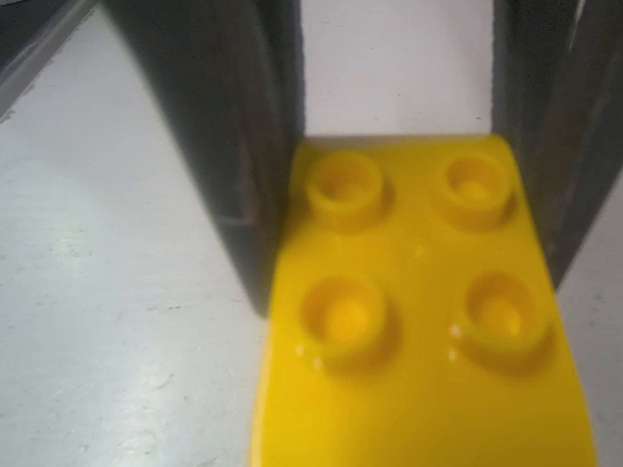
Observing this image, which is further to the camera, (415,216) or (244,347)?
(244,347)

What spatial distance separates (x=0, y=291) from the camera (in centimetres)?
15.1

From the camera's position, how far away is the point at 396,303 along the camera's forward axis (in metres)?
0.055

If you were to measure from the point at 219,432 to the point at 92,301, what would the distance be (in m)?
0.060

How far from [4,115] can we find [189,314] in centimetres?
13.7

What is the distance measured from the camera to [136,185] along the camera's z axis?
0.180m

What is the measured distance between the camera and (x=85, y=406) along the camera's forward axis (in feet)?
0.426

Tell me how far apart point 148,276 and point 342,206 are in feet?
0.373

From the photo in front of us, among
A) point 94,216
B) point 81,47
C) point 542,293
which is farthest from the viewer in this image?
point 81,47

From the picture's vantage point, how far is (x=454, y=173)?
0.062 m

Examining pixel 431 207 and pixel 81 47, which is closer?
pixel 431 207

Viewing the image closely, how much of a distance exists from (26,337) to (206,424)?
2.47 inches

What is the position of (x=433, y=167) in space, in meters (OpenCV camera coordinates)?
(0.020, -0.010, 0.064)

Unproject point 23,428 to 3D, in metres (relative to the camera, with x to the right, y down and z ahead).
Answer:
(-0.076, 0.048, 0.127)

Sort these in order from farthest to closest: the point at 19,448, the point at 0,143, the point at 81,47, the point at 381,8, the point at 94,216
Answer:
the point at 381,8, the point at 81,47, the point at 0,143, the point at 94,216, the point at 19,448

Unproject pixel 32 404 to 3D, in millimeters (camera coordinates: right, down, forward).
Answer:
(-76, 43, 130)

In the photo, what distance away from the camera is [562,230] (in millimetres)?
60

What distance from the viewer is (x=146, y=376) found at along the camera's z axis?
0.135 meters

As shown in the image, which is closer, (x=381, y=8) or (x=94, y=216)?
(x=94, y=216)

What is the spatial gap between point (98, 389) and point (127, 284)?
3.3cm

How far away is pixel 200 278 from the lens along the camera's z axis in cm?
15.5

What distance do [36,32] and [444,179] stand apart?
0.865 feet

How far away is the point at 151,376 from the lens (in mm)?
134
